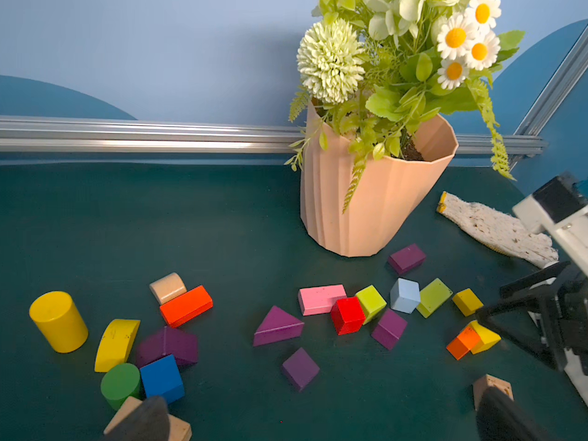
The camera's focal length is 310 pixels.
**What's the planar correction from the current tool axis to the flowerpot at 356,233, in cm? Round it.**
right: 5; down: 11

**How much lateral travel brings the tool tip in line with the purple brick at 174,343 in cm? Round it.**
left: 14

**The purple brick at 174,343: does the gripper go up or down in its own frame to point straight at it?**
down

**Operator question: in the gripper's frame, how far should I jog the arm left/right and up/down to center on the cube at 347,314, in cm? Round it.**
right: 3; down: 17

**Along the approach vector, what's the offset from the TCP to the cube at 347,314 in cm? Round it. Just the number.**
22

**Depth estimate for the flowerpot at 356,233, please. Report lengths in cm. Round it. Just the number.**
42

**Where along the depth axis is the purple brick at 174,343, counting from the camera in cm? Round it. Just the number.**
30

